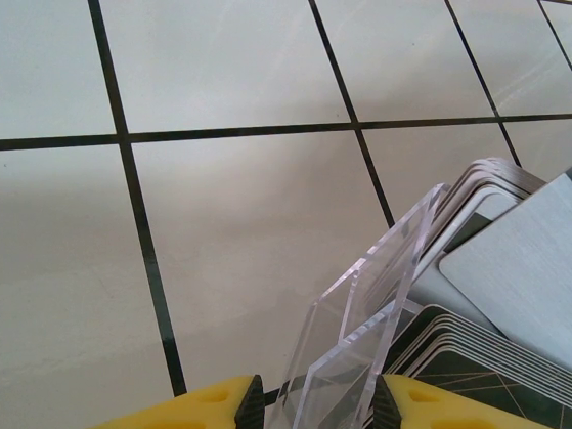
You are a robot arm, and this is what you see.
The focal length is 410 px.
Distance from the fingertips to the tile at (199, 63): 13.8 cm.
